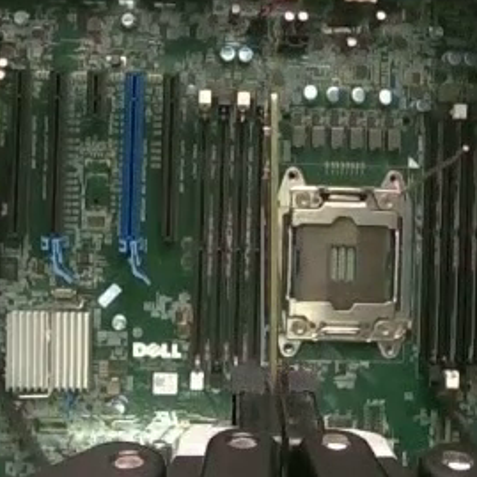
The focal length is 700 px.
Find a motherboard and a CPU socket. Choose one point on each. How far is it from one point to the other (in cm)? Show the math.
Motherboard: pixel (203, 160), depth ≈ 38.3 cm
CPU socket: pixel (344, 231), depth ≈ 38.3 cm
Offset in the image plane ≈ 8.7 cm
Depth offset = 38.3 - 38.3 = 0.0 cm
Straight-line distance = √(offset in the image plane² + depth offset²) = √(8.7² + 0.0²) = 8.7 cm
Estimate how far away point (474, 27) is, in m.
0.390
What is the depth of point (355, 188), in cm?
38.1
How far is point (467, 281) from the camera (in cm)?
38.5
